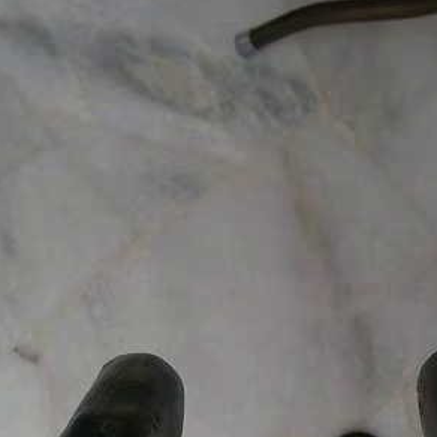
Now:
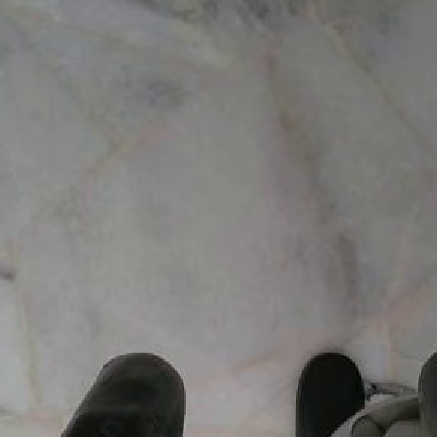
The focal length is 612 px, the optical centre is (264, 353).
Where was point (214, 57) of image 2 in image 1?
[232, 152]
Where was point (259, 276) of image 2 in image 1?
[277, 357]
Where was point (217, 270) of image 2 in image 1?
[236, 352]
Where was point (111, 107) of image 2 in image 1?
[135, 199]
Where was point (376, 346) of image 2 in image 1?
[393, 425]
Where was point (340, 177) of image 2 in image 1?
[354, 261]
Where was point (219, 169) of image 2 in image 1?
[237, 256]
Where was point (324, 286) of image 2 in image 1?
[340, 367]
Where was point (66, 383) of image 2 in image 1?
out of view
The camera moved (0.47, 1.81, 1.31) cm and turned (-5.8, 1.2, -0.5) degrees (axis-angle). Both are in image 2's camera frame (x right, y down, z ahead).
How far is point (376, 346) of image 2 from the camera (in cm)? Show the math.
Same point in image 1: (393, 425)
Lens distortion: small
Corrected for the turn = (393, 425) rotated by (5.8, -1.2, 0.5) degrees = (378, 364)
Parallax in y = 364 - 346 = 18 px
Pixels from centre = 364 - 353 = 11 px
Depth = (focal length * move down - pixels from centre * move ahead) / parallax = (612 * 1.81 - 11 * 1.31) / 18 = (1107.72 - 14.41) / 18 = 1093.31 / 18 = 60.7 cm
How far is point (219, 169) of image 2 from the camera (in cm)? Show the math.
Same point in image 1: (237, 256)
Lens distortion: small
Corrected for the turn = (237, 256) rotated by (5.8, -1.2, 0.5) degrees = (225, 191)
Parallax in y = 191 - 169 = 22 px
Pixels from centre = 191 - 353 = -162 px
Depth = (focal length * move down - pixels from centre * move ahead) / parallax = (612 * 1.81 - (-162) * 1.31) / 22 = (1107.72 - (-212.22)) / 22 = 1319.94 / 22 = 60.0 cm
